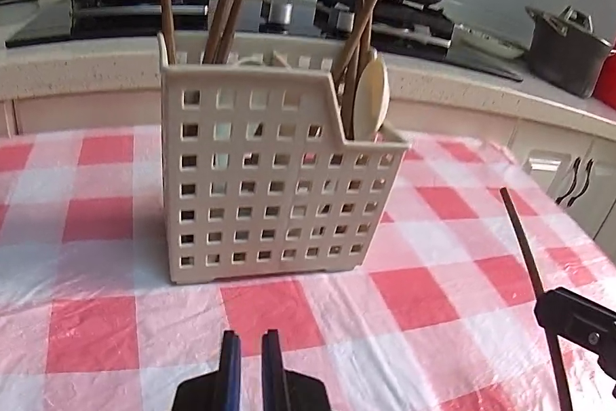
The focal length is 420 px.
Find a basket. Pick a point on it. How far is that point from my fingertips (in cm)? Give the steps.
Where the fingertips would meet: pixel (250, 351), depth: about 13.1 cm
Basket: pixel (266, 189), depth: about 23.8 cm
Forward = object depth - fingertip depth = 23.8 - 13.1 = 10.7 cm
Right of the fingertips: about 0.9 cm
Down from the fingertips: about -6.5 cm
Total distance = sqrt(forward^2 + right^2 + down^2) = sqrt(10.7^2 + 0.9^2 + (-6.5)^2) = 12.6 cm
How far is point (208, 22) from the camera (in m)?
0.533
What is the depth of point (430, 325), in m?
0.271
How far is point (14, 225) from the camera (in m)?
0.302
